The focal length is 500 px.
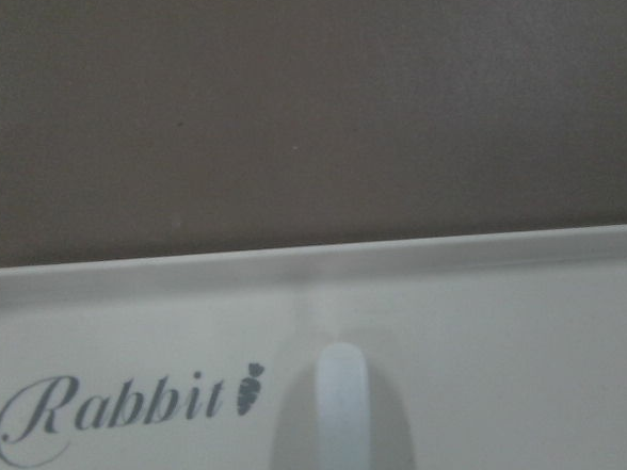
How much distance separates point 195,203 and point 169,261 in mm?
27

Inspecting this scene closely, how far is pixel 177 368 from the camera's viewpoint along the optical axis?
0.168 m

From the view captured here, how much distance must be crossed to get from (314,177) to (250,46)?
6.2 cm

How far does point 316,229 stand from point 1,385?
118mm

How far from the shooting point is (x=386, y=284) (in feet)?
0.596

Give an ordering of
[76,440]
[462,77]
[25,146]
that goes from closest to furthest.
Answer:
[76,440] → [25,146] → [462,77]

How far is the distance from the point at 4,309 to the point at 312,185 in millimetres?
116

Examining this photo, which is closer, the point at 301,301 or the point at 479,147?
the point at 301,301

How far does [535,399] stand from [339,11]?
17.1 cm

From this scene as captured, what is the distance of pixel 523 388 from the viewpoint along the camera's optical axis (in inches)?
6.94

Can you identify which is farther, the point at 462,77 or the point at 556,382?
the point at 462,77

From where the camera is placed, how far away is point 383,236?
0.187 meters

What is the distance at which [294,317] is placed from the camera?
0.176m

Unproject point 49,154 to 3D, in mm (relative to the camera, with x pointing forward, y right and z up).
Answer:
(184, -98, 30)

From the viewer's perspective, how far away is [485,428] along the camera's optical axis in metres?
0.172

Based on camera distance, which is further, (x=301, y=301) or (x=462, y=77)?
(x=462, y=77)

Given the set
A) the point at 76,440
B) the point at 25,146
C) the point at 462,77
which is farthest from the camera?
the point at 462,77

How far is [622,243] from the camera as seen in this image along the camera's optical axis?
19.0cm

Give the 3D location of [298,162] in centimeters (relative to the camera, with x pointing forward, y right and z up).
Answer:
(19.2, -0.6, 2.8)

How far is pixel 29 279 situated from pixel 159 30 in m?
0.109

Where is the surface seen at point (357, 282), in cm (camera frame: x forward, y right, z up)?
(18.1, 1.6, -1.8)

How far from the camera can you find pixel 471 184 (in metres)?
0.196

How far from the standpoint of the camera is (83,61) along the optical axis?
194mm
